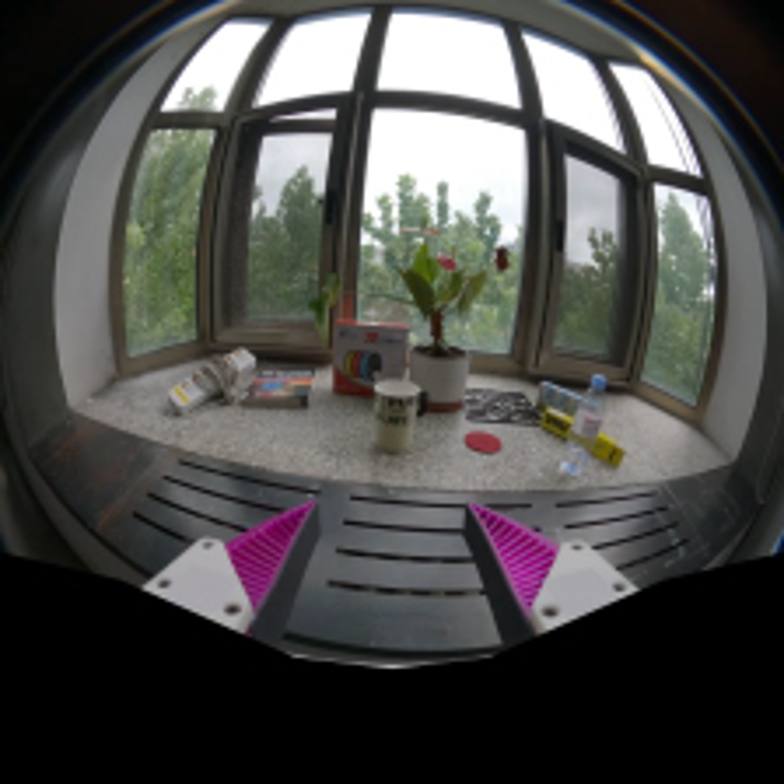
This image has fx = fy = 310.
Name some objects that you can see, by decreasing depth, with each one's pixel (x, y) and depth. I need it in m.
- black patterned trivet: [481, 404]; 0.880 m
- red and white box: [369, 351]; 0.845 m
- small flat box: [274, 390]; 0.823 m
- potted plant: [327, 299]; 0.773 m
- yellow box: [554, 421]; 0.728 m
- small flat box: [554, 421]; 0.728 m
- potted plant: [432, 288]; 0.714 m
- red round coaster: [484, 442]; 0.672 m
- small flat box: [607, 449]; 0.599 m
- white mug: [397, 404]; 0.576 m
- clear plastic water bottle: [586, 425]; 0.517 m

